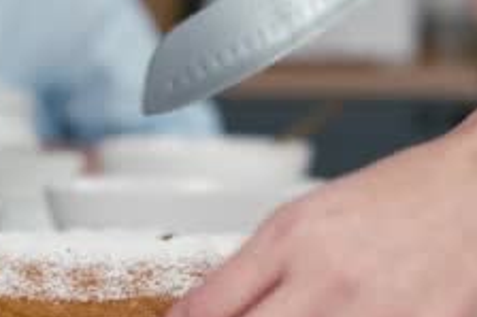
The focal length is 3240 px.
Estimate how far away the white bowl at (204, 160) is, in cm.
221.6
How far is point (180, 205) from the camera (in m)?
1.881
